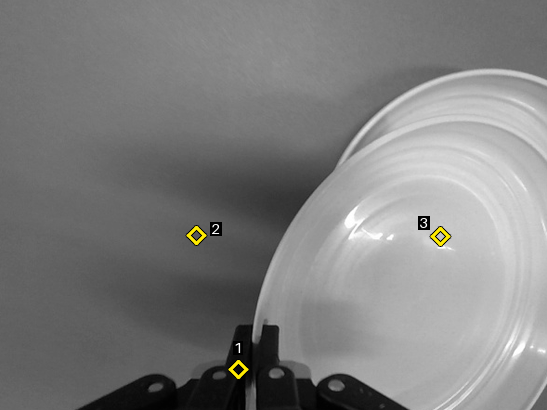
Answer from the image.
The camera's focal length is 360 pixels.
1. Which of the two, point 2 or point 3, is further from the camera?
Point 2
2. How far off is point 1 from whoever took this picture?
125 mm
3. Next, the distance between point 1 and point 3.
106 mm
